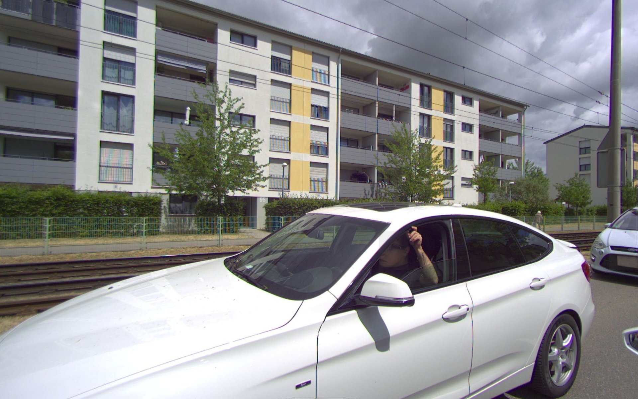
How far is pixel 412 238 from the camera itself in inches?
82.2

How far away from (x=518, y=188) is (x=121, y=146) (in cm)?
3398

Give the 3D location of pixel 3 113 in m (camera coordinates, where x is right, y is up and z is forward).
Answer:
(-16.04, 4.28, 16.53)

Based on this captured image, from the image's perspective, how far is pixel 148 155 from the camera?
1959 centimetres

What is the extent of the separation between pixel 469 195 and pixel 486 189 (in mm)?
3884

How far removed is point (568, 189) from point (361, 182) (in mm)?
24792

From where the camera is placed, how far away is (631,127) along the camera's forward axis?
51184mm

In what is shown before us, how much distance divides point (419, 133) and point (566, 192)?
19.2 metres

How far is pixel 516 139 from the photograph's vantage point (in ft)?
128

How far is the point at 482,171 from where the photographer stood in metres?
29.5

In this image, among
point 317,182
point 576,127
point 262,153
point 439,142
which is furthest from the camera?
point 576,127

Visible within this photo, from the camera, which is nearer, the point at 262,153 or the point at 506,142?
the point at 262,153

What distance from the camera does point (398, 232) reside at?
2.11m

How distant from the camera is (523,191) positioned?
33.3 metres

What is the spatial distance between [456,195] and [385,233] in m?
33.9

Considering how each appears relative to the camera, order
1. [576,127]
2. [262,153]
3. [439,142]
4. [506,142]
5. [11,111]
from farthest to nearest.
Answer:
[576,127], [506,142], [439,142], [262,153], [11,111]

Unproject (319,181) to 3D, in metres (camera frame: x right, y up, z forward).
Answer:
(-0.13, 1.56, 25.58)

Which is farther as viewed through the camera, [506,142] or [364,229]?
[506,142]

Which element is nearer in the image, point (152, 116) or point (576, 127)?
point (152, 116)

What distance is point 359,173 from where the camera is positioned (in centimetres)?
2860

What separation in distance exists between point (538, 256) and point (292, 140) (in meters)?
22.3

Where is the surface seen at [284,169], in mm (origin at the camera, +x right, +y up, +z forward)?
(-2689, 2327, 24153)

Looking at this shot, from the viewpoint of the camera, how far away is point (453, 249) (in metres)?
2.30
